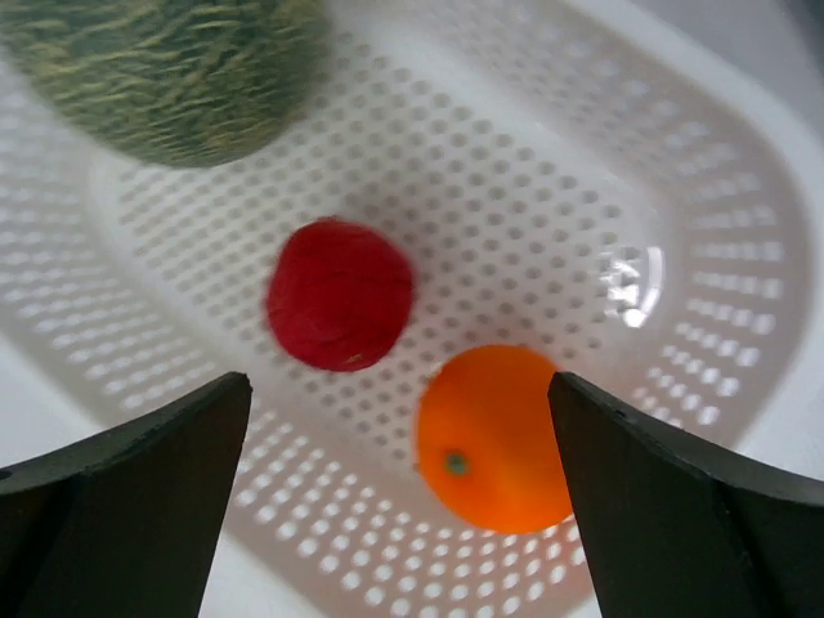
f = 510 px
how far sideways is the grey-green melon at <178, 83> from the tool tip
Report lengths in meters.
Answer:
0.075 meters left
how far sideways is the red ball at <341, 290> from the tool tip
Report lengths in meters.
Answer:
0.024 meters left
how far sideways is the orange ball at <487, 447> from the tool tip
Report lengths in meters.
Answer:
0.032 meters right
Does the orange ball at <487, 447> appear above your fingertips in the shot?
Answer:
no
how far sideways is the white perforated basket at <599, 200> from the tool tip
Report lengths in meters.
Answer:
0.089 meters right
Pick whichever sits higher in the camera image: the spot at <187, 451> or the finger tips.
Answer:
the finger tips
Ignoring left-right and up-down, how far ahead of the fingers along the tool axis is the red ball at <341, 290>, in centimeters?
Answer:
about 5.4 centimeters
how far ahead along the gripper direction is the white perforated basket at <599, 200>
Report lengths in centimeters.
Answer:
about 10.5 centimeters
